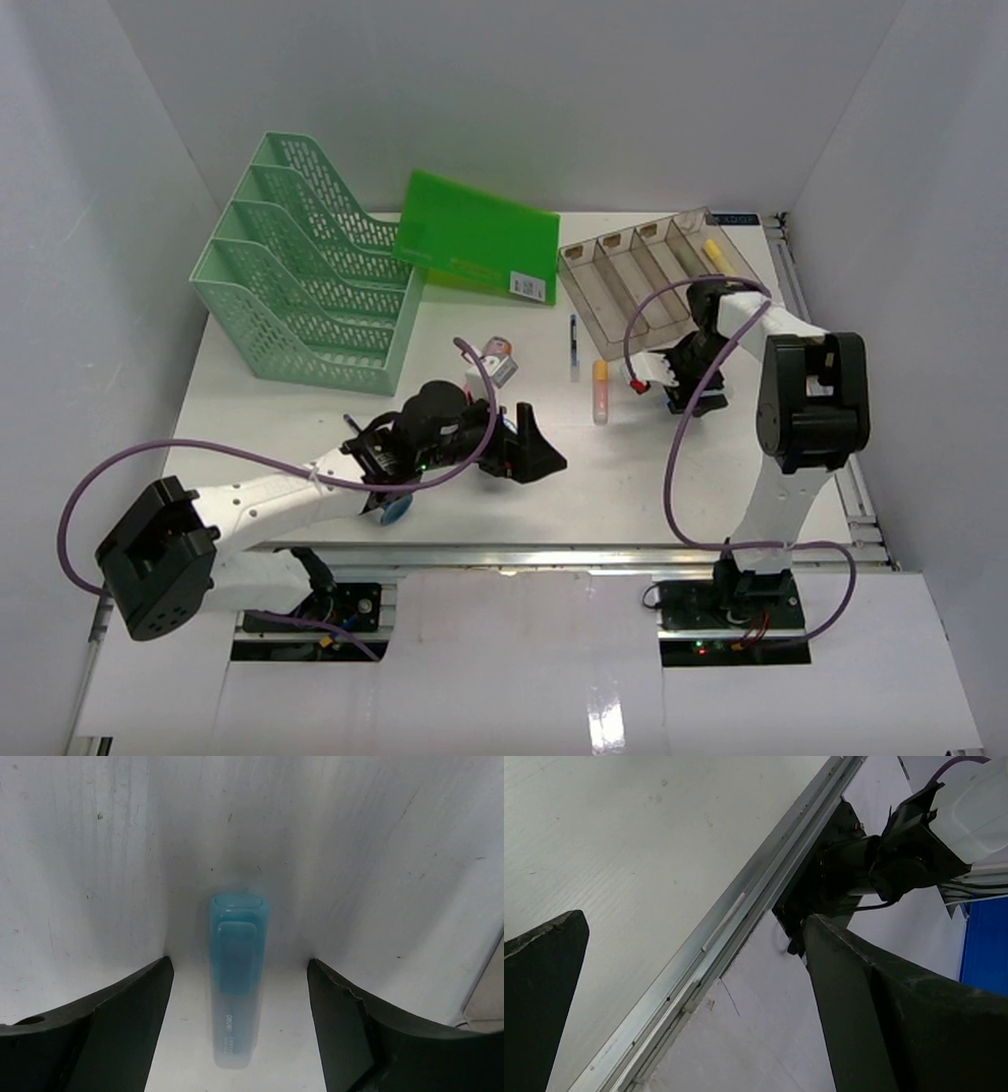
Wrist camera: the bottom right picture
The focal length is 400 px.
The forward distance from the fingertips along the gripper's axis to the metal rail located at x=746, y=904 is fourteen centimetres.
To line the gripper up with the metal rail located at x=746, y=904, it needs to move four centimetres to the right.
